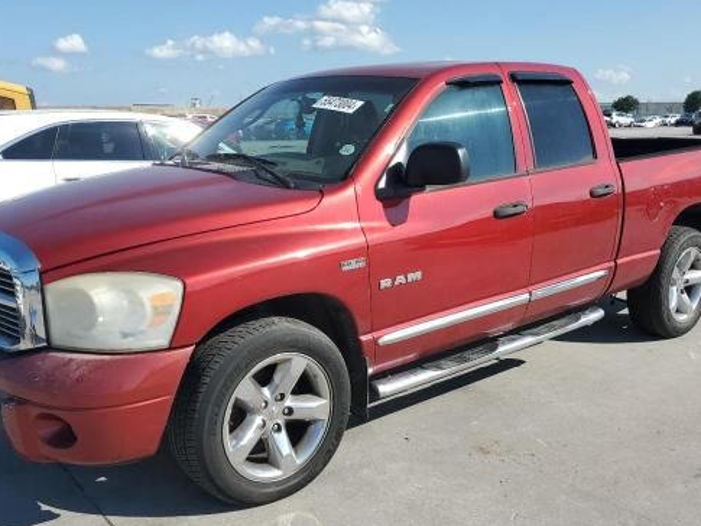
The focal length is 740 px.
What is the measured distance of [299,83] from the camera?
4.30 meters

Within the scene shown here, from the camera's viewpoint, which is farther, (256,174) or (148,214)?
(256,174)

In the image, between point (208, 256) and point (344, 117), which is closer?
point (208, 256)

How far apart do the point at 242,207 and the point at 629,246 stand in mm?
2770

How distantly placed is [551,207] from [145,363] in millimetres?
2413

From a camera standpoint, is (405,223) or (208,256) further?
(405,223)

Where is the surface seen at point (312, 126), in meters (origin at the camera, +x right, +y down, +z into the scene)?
(-0.19, -0.70, 3.84)

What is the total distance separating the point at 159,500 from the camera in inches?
124

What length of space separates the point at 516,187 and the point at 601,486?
1.55 metres

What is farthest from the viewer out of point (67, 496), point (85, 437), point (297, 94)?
point (297, 94)

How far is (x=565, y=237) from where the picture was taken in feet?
13.8

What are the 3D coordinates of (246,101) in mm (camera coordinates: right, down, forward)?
(-626, -968, 4476)

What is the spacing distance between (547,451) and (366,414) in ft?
3.06

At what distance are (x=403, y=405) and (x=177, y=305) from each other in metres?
1.83

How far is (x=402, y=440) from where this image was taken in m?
3.73

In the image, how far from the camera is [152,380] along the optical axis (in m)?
2.67

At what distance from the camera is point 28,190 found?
7.11 meters

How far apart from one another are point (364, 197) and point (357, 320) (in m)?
0.55

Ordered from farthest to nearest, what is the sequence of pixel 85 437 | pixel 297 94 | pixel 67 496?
1. pixel 297 94
2. pixel 67 496
3. pixel 85 437

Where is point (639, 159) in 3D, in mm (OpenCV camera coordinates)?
(1849, -660, 4796)

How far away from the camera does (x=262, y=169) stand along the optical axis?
3586 millimetres

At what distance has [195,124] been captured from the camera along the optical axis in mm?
8368

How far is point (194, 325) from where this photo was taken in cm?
276
